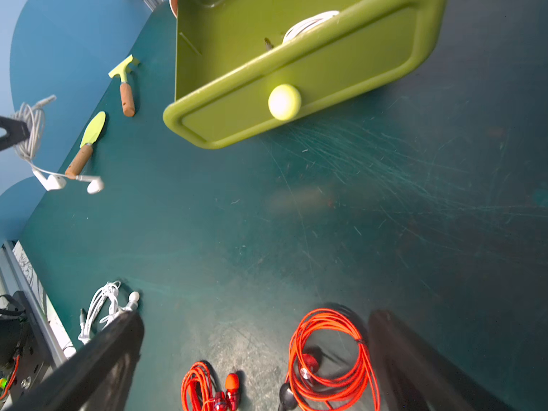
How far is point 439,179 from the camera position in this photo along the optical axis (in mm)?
218

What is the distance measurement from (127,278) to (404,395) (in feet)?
1.13

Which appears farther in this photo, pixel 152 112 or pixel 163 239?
pixel 152 112

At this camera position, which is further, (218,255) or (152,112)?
(152,112)

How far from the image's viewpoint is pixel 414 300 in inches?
7.78

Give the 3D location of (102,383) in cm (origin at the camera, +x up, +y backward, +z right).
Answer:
(-5.3, -7.4, -5.5)

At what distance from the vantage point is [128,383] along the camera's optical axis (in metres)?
0.09

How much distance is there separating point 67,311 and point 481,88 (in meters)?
0.57

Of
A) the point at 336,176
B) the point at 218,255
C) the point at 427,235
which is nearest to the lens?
the point at 427,235

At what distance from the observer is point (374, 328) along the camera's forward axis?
0.332 feet

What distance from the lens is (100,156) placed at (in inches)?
18.72

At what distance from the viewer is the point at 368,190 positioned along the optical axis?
237mm

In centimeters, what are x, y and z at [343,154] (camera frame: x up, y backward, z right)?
(5.0, -25.9, 7.0)

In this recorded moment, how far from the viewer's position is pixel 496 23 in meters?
0.24

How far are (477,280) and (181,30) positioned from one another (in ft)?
1.09

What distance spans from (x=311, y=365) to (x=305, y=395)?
1.9 centimetres

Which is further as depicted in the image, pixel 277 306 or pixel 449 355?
pixel 277 306

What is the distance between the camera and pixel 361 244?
0.23m

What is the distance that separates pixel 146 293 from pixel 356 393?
0.820 ft

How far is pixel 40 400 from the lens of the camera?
52 mm

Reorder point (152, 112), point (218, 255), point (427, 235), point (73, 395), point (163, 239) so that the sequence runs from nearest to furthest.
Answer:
point (73, 395) < point (427, 235) < point (218, 255) < point (163, 239) < point (152, 112)

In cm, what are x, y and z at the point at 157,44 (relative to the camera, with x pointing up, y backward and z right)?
(37.5, -55.3, -29.2)

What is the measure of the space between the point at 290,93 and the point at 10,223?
0.76 m
